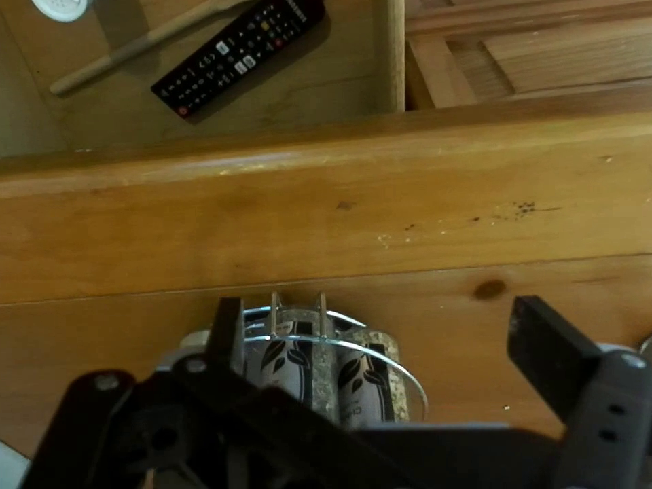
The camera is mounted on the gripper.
Q1. In terms of distance to the camera, which is greater: pixel (145, 41) or pixel (491, 126)?
A1. pixel (145, 41)

Q2. Pixel (158, 336) closer than pixel (240, 320)?
A2. No

Q3. For this image, determine the depth of pixel (457, 384). Use mm. Just the number.
A3. 379

Q4. Which is the more faraway one, pixel (198, 128) or pixel (651, 390)?
A4. pixel (198, 128)

Q5. What is the direct line distance between pixel (158, 336) and pixel (457, 384)? Use mm. Just the number.
A5. 220

